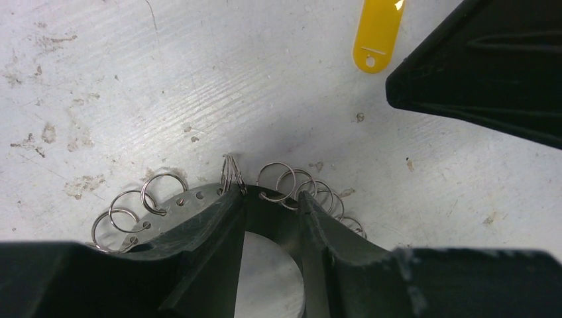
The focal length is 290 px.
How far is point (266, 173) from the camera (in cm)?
16.4
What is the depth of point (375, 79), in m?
0.163
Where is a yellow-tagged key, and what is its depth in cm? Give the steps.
Position in the image: (381, 16)
Endpoints: (358, 29), (395, 38)
Apparent size = √((395 - 358)² + (38 - 29)²) = 38 px
Real size ≈ 2.2 cm
Depth = focal length × real size / apparent size = 290 × 2.2 / 38 = 16.8 cm
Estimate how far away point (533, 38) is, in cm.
7.3
